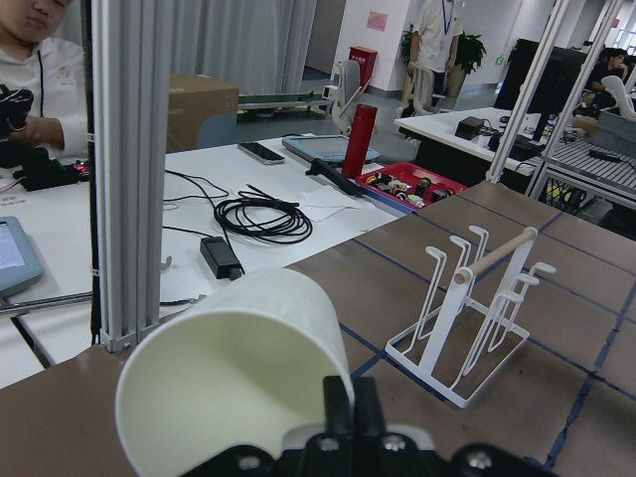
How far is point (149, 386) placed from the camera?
0.172 meters

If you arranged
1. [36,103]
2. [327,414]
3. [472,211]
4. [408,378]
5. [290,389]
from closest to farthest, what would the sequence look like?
[327,414] → [290,389] → [408,378] → [472,211] → [36,103]

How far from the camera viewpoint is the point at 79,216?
0.966 metres

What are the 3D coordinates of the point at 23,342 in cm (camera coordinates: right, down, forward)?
(-41.6, 14.3, 64.4)

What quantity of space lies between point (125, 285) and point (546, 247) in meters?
0.941

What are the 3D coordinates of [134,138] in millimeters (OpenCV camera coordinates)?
(-181, -99, 448)

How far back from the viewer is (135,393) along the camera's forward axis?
0.542 feet

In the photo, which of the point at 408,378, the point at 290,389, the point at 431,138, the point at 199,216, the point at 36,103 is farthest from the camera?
the point at 431,138

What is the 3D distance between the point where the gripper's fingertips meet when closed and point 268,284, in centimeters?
5.8

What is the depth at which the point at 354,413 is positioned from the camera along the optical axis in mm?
138

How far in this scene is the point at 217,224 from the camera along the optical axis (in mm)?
1043

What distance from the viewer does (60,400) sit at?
49.3cm

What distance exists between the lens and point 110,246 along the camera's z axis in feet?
1.585

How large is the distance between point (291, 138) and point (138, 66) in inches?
46.46

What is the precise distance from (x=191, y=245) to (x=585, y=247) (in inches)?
36.82

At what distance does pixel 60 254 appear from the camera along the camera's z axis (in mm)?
838

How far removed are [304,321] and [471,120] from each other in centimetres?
230.3

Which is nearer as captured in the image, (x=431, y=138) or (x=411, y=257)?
(x=411, y=257)

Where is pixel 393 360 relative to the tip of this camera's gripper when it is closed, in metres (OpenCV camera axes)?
(0.090, 0.112, 0.491)

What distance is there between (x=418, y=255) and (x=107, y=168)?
64.2 cm

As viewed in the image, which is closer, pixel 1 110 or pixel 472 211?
pixel 1 110

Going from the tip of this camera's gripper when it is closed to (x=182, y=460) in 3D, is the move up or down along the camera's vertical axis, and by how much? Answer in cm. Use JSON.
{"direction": "down", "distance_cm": 2.6}

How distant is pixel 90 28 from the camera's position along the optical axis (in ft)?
1.292

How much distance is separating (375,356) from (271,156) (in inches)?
37.21

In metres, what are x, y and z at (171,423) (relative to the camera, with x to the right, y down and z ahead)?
(-0.058, 0.071, 0.179)

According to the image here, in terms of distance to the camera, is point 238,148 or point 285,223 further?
point 238,148

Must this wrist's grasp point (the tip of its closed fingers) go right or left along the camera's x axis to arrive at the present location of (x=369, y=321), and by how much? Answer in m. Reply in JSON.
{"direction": "right", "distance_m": 0.063}
